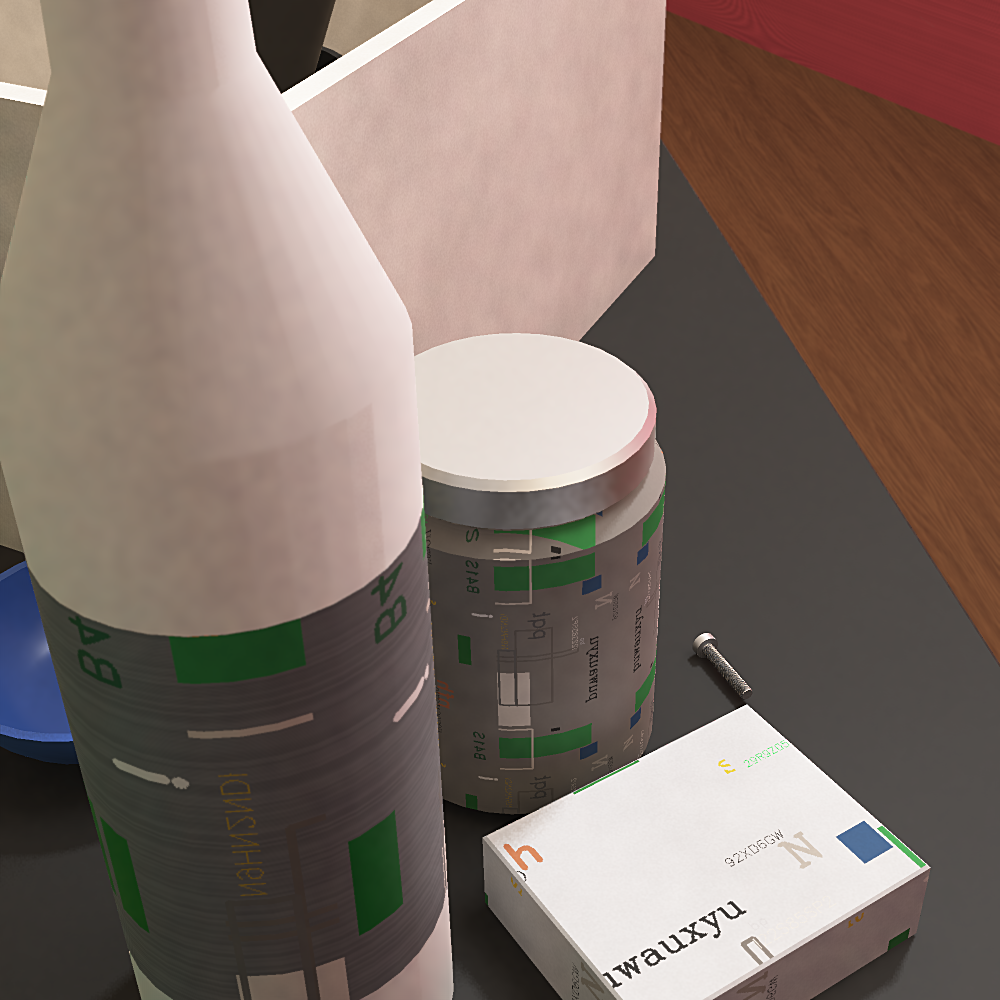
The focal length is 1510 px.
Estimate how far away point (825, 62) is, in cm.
339.6
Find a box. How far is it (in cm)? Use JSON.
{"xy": [704, 876], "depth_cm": 37.0}
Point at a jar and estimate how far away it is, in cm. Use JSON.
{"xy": [539, 564], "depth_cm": 36.4}
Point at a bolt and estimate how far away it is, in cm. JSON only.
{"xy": [710, 651], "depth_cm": 46.8}
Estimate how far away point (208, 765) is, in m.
0.277
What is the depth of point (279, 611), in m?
0.260
